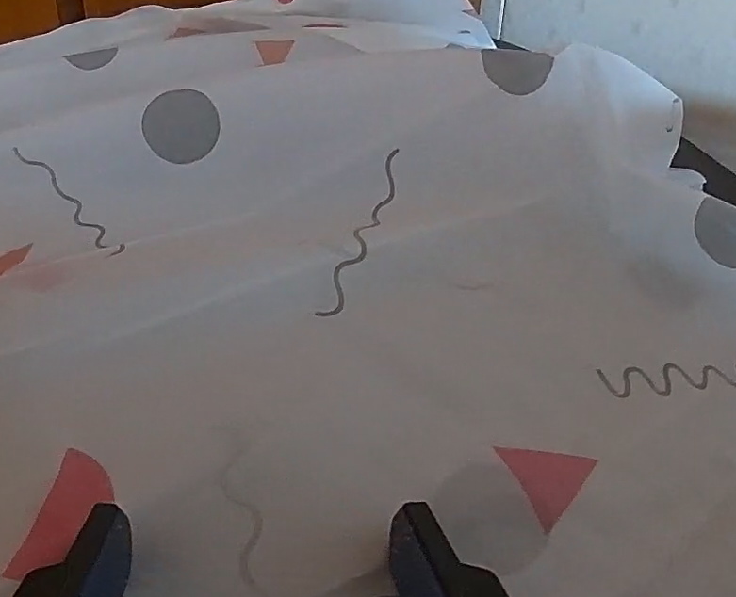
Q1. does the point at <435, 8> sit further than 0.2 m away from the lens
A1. Yes

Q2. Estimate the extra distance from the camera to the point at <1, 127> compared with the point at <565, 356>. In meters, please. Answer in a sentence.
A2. The point at <1, 127> is 0.074 m farther back.

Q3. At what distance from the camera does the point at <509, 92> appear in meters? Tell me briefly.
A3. Depth: 0.213 m.

